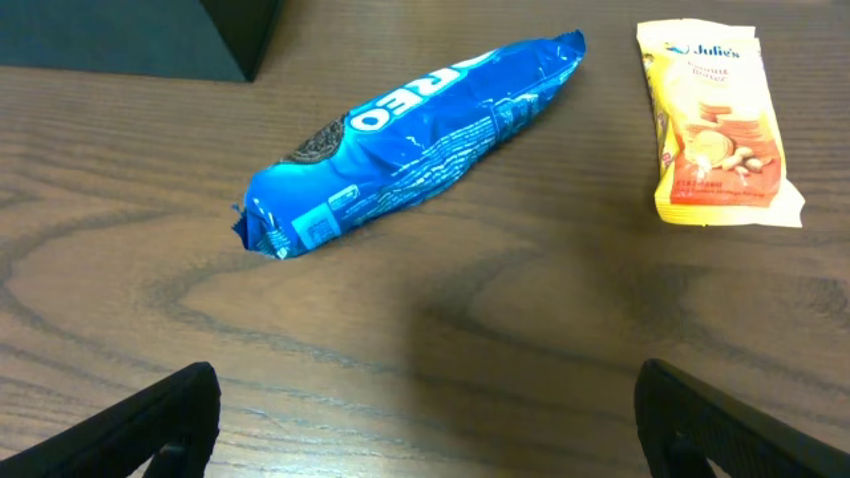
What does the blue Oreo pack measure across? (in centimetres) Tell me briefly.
It's about 5.3 centimetres across.
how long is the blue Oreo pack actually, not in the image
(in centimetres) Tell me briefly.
I'd guess 17.4 centimetres.
